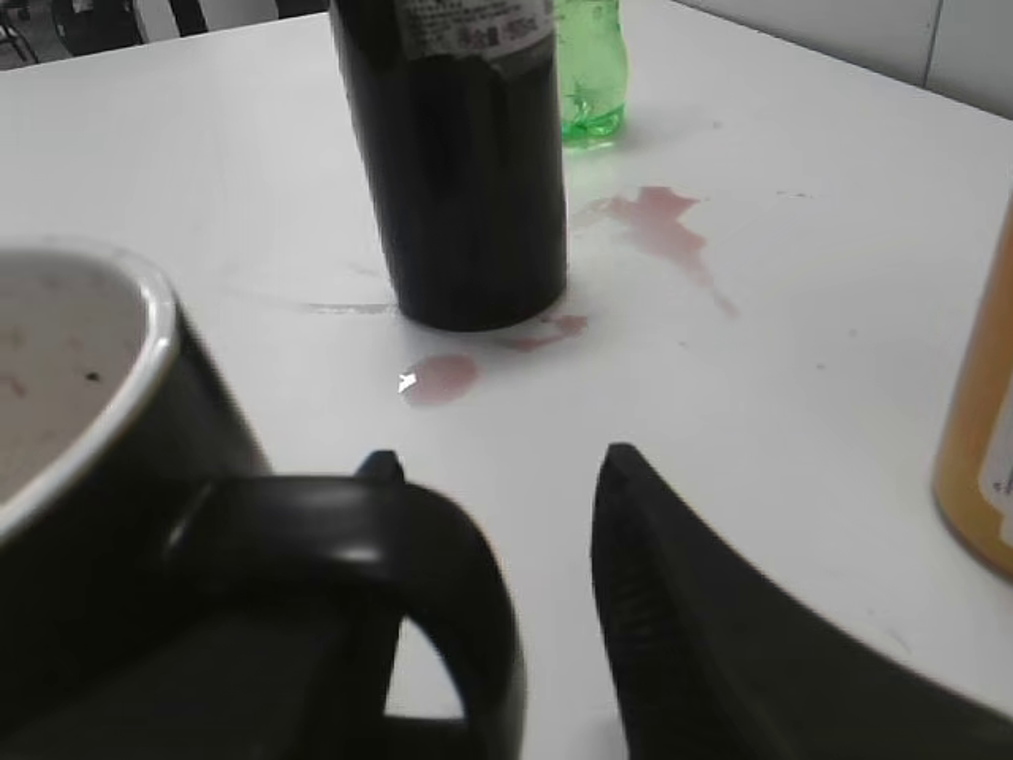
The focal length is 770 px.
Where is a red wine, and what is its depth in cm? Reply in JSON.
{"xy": [451, 83], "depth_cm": 18.8}
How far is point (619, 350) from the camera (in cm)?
22.1
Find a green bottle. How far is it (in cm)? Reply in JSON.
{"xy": [592, 64], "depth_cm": 33.1}
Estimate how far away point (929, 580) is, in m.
0.151
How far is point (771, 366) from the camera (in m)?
0.208
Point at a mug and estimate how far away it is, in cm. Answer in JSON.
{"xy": [152, 531], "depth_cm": 7.6}
